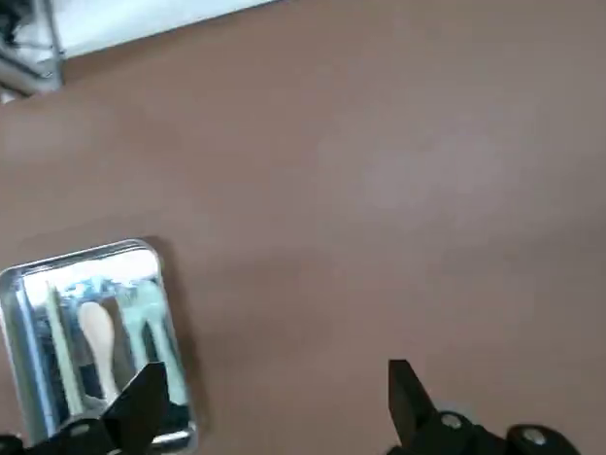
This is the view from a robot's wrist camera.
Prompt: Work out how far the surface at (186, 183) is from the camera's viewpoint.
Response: 469 mm

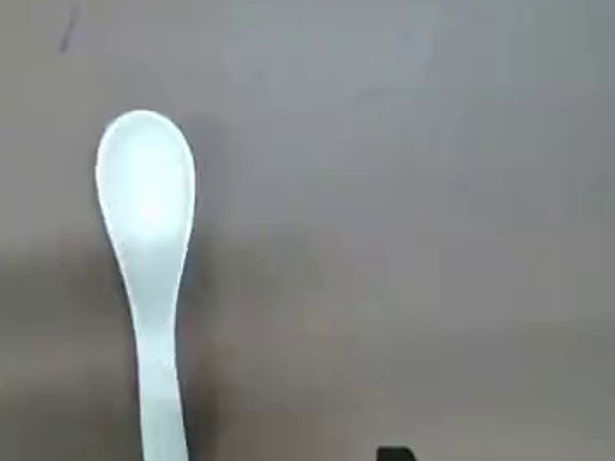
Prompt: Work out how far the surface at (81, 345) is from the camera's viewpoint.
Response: 257 mm

